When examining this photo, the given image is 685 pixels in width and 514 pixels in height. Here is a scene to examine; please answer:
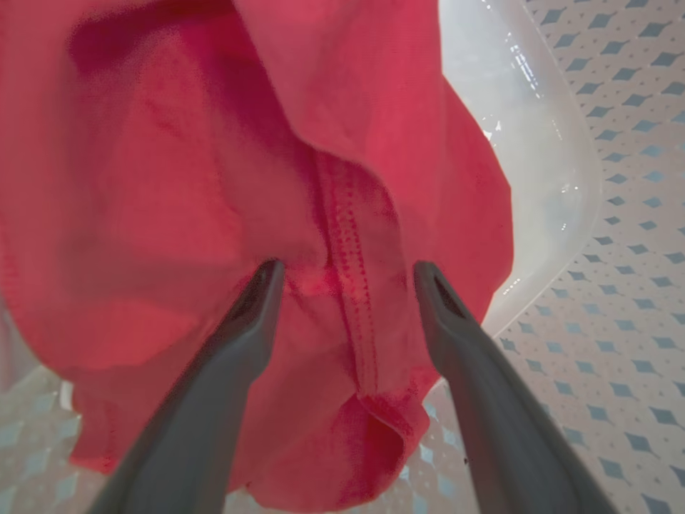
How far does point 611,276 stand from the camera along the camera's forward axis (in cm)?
14.7

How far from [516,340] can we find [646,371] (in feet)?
0.17

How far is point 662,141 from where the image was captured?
0.443ft

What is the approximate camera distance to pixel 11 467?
10.7cm

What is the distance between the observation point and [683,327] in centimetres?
11.6

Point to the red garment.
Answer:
(155, 178)

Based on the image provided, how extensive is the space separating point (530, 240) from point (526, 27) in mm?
102

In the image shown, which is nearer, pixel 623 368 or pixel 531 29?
pixel 623 368

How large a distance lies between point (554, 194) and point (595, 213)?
0.070 ft

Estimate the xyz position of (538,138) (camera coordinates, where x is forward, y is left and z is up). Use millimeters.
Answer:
(169, -99, 60)

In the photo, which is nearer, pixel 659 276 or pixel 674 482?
pixel 674 482

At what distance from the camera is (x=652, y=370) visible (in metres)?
0.11

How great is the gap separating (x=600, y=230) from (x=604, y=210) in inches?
0.40

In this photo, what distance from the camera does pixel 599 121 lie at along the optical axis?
0.501ft

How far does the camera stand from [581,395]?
0.12 metres

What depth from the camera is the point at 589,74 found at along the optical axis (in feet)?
0.47

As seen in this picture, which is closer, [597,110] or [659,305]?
[659,305]

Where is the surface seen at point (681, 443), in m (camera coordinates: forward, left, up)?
(0.096, -0.101, -0.056)
